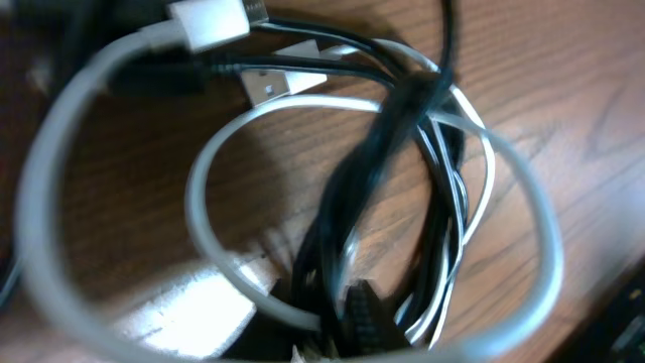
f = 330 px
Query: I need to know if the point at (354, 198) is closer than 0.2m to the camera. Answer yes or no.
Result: yes
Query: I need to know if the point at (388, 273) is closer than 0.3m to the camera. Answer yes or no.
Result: yes
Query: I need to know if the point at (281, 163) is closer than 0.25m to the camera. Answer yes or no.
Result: yes
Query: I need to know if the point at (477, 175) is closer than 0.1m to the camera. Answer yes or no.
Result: no
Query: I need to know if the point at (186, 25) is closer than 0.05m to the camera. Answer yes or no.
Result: no
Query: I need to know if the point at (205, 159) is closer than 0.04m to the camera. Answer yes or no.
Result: no
